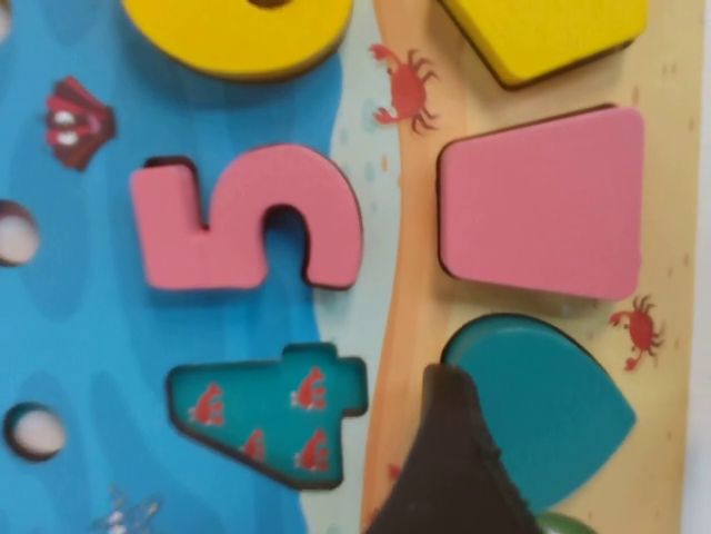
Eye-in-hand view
Taking depth into account, the spot at (160,457) and the pink trapezoid at (544,205) are 85 mm apart.
Seen from the camera, the pink trapezoid at (544,205) lies at a depth of 113 mm.
From the lens, the spot at (407,342) is about 125 mm away.
The distance between the lens and the spot at (160,457) is 130 mm.
Measured from the camera, the spot at (597,347) is 125 mm away.
